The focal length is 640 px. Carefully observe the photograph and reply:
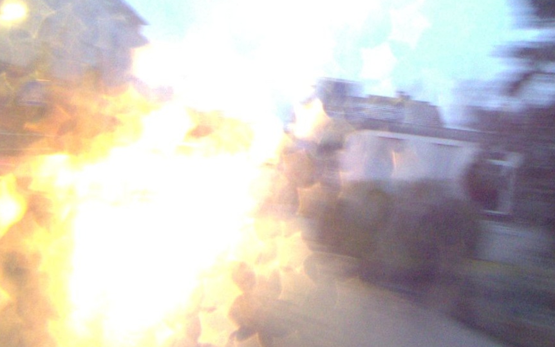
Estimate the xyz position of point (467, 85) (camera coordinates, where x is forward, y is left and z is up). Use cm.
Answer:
(817, -249, 110)

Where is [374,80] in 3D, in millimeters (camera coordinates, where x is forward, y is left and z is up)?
(12819, -1991, 1809)

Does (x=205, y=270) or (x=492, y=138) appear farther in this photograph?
(x=205, y=270)

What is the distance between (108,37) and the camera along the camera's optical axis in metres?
38.7

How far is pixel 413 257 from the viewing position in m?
8.70

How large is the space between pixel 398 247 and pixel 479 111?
2.14 m

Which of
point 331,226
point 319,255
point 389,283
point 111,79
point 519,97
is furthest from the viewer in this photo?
point 111,79

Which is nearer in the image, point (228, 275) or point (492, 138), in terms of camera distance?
point (492, 138)

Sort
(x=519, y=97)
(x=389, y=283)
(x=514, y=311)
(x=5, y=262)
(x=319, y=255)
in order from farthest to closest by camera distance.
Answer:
(x=5, y=262)
(x=319, y=255)
(x=389, y=283)
(x=519, y=97)
(x=514, y=311)

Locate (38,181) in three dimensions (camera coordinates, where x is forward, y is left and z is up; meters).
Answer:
(20.89, 7.60, -0.24)

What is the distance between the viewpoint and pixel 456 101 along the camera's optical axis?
8053 mm

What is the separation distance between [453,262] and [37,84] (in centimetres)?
1603

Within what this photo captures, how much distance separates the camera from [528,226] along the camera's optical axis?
7.25 meters

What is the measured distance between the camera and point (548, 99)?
6849 millimetres

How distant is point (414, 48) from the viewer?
12.6 metres

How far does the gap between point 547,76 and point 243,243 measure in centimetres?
660

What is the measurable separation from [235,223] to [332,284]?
972cm

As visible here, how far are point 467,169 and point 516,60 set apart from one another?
19.4 meters

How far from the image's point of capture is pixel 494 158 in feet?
23.4

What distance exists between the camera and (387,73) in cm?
1275

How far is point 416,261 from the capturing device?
870cm

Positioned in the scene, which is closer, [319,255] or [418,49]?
[319,255]

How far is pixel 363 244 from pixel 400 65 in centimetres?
489
